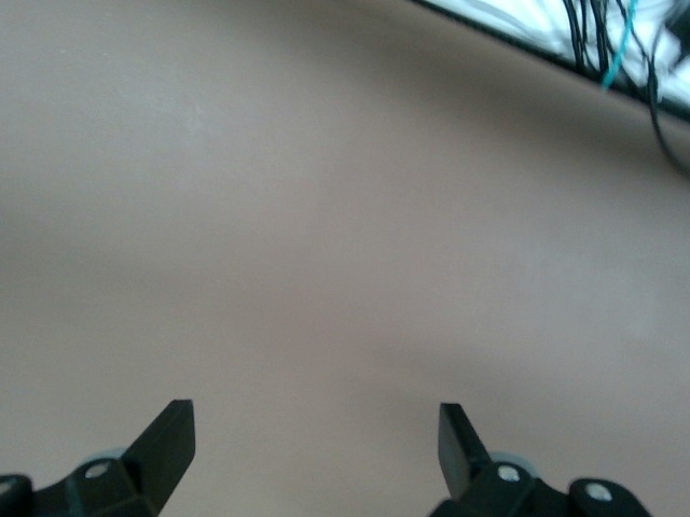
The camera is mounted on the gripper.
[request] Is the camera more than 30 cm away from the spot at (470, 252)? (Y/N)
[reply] Y.
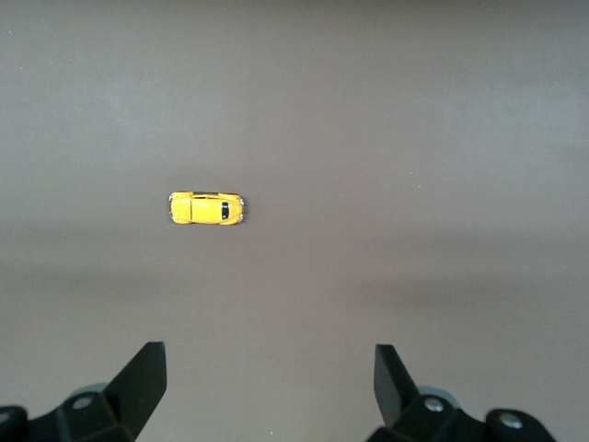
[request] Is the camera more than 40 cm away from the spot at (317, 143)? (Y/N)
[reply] Y.
